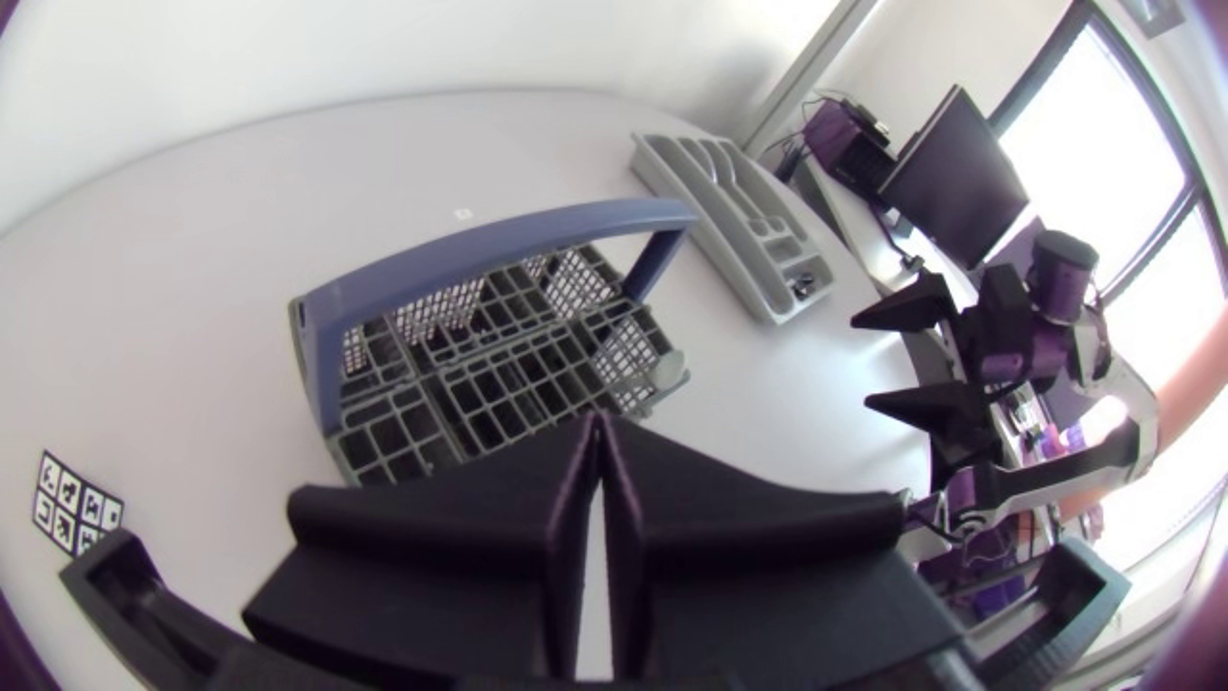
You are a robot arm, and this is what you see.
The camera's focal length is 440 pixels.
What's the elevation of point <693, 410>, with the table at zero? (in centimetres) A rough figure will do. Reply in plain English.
It's 0 cm up.
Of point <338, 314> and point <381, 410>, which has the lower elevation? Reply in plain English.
It's point <381, 410>.
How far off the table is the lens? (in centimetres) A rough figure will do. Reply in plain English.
It's 33 cm up.
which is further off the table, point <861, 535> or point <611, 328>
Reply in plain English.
It's point <861, 535>.
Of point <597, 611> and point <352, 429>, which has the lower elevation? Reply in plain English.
It's point <597, 611>.
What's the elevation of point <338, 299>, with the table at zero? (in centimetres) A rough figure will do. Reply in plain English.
Its height is 21 cm.
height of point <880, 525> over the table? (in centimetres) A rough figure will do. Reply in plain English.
It's 30 cm up.
